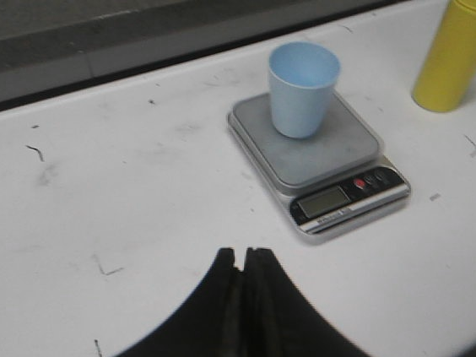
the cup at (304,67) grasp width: 64 mm
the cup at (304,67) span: 102 mm
